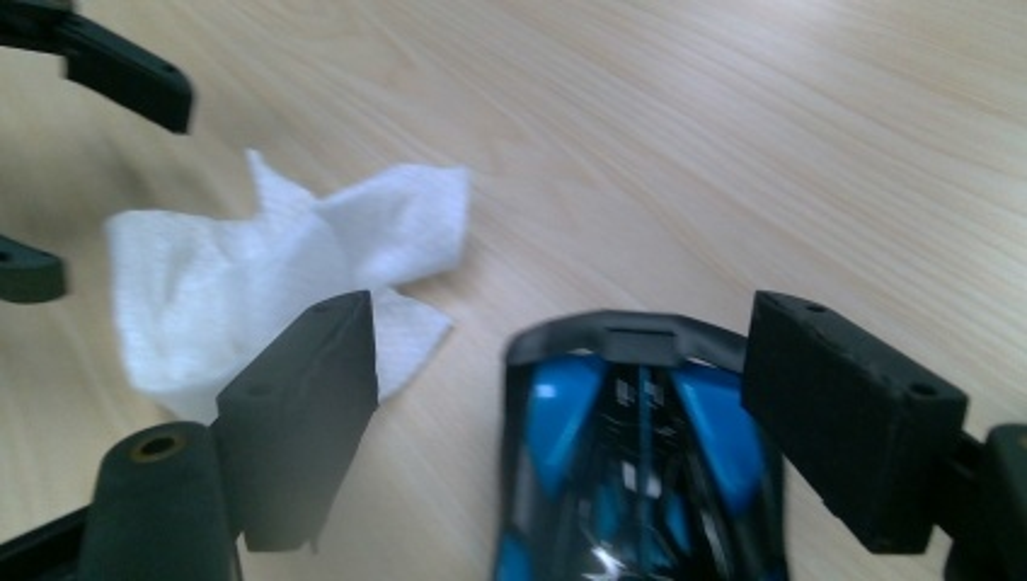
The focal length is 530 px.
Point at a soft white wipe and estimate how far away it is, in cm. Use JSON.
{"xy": [219, 279], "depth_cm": 16.9}
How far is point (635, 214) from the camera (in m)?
0.195
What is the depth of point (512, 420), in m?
0.126
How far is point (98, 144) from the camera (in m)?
0.239
